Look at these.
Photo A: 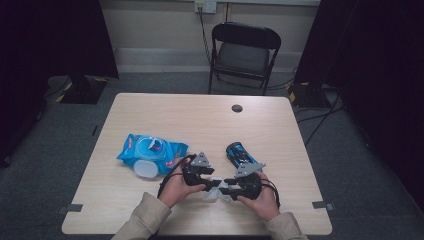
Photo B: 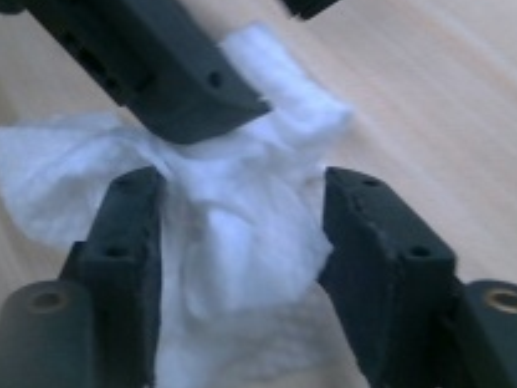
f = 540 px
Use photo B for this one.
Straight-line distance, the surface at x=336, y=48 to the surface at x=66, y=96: 8.0 cm.
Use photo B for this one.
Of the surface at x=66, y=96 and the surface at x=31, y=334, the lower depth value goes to the surface at x=31, y=334.
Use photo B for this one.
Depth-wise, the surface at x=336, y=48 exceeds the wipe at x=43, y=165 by 5.1 cm.
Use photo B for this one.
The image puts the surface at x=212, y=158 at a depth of 9.8 cm.
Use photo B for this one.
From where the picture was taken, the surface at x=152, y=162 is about 9.9 cm away.
